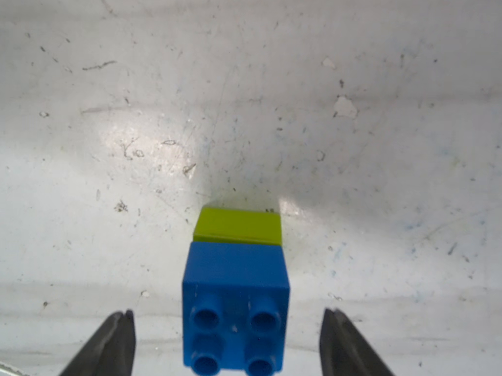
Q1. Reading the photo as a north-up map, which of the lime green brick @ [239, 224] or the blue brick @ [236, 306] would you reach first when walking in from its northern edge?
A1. the lime green brick

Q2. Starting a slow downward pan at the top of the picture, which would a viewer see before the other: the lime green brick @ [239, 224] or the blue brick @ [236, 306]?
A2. the lime green brick

